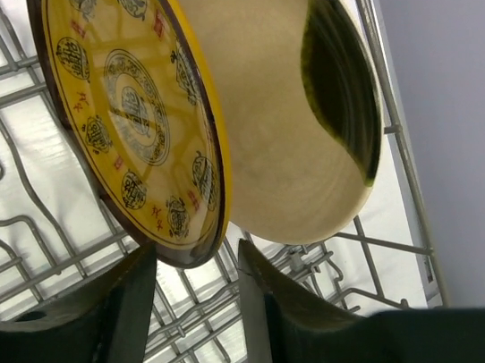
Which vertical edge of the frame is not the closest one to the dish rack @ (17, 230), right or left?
right
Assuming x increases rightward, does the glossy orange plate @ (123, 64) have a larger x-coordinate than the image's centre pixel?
no
